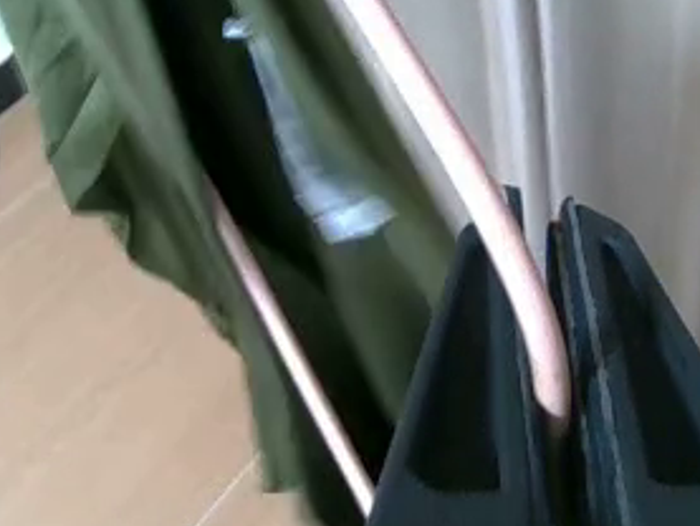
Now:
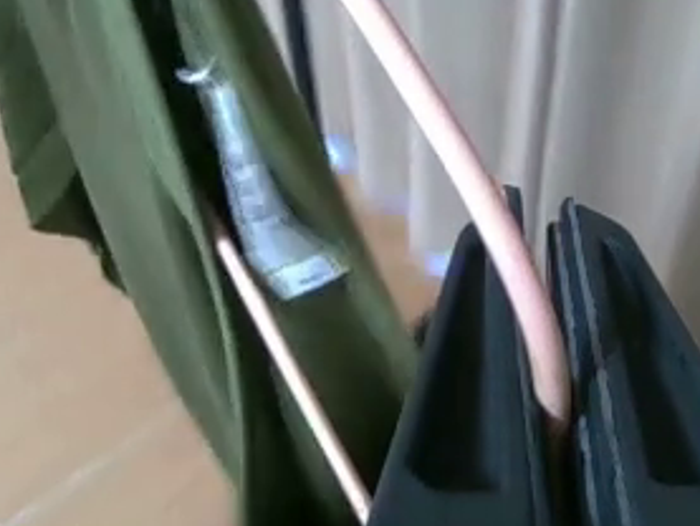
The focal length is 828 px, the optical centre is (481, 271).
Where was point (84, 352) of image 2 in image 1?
[127, 450]
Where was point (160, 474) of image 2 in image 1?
out of view
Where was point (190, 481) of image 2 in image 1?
out of view
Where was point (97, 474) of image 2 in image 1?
out of view
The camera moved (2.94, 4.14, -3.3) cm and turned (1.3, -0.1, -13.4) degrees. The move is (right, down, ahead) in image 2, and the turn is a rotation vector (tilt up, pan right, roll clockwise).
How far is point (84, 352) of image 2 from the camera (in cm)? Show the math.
In image 1: (127, 450)
Lens distortion: small
Corrected for the turn = (127, 450) rotated by (-1.3, 0.1, 13.4) degrees = (93, 382)
Shift in y = 382 - 352 = 30 px
Pixels from centre = 382 - 271 = 111 px
Depth = (focal length × move down - pixels from centre × move ahead) / shift = (828 × 4.14 - 111 × (-3.3)) / 30 = (3427.92 - (-366.3)) / 30 = 3794.22 / 30 = 126.5 cm
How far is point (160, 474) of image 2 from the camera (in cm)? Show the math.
In image 1: out of view, so can't triangulate
Estimated depth ≈ 115.4 cm
